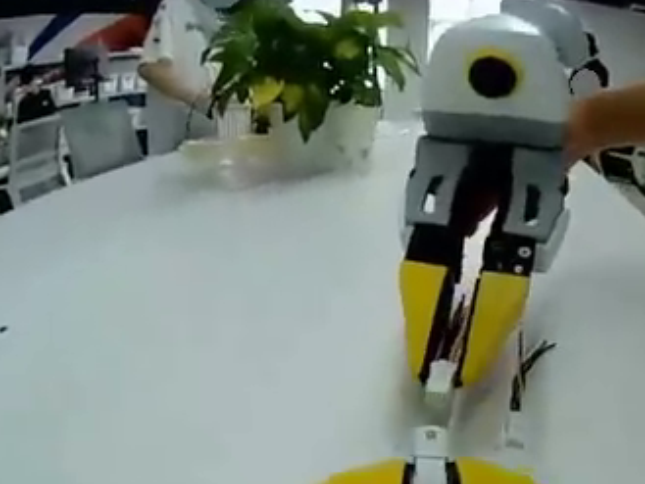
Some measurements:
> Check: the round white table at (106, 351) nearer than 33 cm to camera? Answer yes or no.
Yes.
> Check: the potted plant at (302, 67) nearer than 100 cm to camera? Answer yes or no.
Yes.
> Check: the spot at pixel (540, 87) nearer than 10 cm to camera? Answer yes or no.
No.
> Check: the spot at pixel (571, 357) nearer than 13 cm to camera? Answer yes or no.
No.
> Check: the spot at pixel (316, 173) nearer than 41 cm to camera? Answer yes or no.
No.
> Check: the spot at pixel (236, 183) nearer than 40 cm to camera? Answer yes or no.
No.
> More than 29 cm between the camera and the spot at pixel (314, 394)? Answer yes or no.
No.
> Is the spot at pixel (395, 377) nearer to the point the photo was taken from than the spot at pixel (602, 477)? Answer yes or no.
No.
